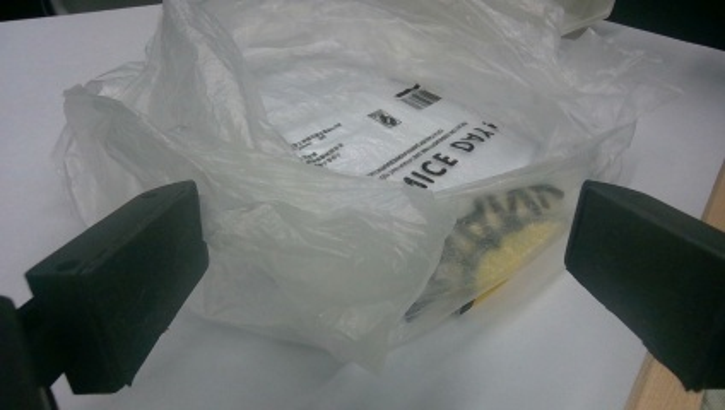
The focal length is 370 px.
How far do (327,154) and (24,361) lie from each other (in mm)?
195

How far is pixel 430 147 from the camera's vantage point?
0.826 feet

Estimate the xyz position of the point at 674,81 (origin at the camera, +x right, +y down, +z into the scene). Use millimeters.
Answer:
(355, -142, 419)

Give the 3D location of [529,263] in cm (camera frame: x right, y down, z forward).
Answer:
(8.7, 3.0, 19.2)

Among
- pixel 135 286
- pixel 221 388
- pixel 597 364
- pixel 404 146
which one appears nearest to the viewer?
pixel 135 286

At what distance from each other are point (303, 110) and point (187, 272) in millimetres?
208

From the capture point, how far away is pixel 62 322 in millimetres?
55

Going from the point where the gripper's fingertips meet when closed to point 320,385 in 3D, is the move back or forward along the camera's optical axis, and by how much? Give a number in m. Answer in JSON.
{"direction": "forward", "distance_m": 0.025}

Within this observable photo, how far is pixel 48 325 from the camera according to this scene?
54 mm

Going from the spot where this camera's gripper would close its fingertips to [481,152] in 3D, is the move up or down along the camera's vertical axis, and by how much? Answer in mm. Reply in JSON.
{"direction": "up", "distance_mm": 38}

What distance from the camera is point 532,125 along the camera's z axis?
28.0 centimetres

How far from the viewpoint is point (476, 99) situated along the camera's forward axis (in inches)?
11.75

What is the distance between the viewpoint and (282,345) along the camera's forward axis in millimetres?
146

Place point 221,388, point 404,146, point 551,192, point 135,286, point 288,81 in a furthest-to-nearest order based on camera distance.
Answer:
1. point 288,81
2. point 404,146
3. point 551,192
4. point 221,388
5. point 135,286

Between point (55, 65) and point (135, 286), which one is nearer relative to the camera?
point (135, 286)

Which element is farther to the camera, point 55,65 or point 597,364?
point 55,65

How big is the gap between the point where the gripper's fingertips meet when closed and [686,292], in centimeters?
6.8

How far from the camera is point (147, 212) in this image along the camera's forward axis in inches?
2.74

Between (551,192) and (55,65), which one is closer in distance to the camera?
(551,192)

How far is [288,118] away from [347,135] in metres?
0.045

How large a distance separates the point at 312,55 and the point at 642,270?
30.7 centimetres

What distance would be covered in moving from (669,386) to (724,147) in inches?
10.54

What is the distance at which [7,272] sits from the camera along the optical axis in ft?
0.499

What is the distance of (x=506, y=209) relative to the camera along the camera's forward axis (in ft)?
0.597

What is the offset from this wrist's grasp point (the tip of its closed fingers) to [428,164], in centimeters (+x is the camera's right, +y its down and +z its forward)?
(3.2, -2.8, 12.7)

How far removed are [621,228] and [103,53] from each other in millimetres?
373

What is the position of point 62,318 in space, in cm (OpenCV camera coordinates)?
(-4.5, 1.7, 5.5)
